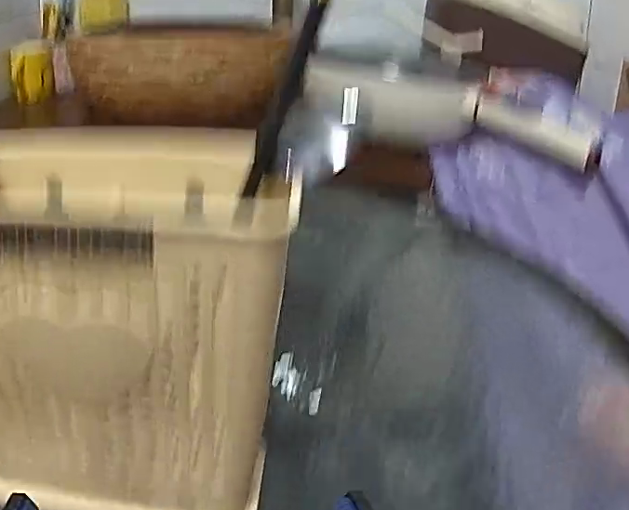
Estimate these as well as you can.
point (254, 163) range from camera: 19.2 cm.
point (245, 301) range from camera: 17.2 cm.
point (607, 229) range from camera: 67.2 cm.
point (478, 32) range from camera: 88.0 cm.
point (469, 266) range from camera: 52.0 cm.
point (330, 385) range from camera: 34.4 cm.
